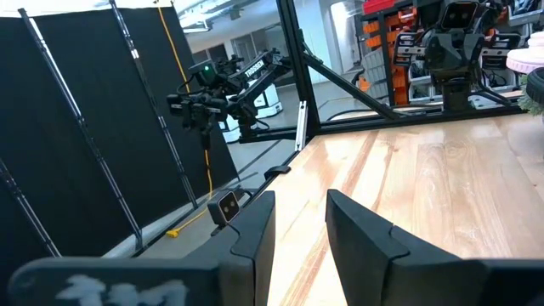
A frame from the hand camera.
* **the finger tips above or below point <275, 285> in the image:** Above.
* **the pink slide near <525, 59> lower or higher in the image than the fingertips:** Higher.
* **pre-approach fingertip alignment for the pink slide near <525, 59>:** Right by 10.5 inches, up by 2.0 inches.
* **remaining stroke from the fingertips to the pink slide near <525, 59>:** 8.7 inches.
